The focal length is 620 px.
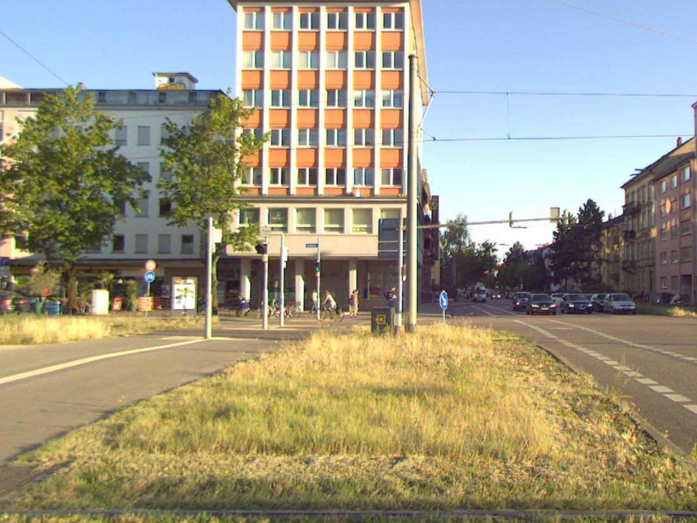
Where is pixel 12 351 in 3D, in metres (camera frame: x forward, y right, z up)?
(12.58, -6.17, -1.62)

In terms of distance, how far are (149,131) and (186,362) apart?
158ft

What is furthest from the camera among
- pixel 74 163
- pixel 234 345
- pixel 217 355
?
pixel 74 163

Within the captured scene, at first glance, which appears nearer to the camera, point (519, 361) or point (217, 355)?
point (519, 361)

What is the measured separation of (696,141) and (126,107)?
182ft

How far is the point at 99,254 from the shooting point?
55.6 meters

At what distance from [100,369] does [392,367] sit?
452 cm

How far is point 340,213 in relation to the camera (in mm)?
46232

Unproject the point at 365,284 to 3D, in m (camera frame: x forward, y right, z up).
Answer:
(52.22, 1.51, -1.87)

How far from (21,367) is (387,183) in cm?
3673

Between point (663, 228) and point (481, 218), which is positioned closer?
point (481, 218)

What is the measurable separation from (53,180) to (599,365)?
40.3 meters

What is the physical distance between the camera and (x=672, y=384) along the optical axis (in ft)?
26.2

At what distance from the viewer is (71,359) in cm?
1151

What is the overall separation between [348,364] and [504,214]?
28689mm

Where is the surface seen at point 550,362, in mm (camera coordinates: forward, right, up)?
(9783, 3309, -1598)

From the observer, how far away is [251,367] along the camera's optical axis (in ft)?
31.8

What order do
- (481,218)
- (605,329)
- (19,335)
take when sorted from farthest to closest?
(481,218) → (605,329) → (19,335)

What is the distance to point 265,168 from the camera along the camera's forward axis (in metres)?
47.1

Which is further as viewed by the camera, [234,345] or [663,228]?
[663,228]

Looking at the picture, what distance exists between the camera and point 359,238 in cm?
4542

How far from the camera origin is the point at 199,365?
413 inches

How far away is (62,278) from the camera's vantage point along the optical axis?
153 ft
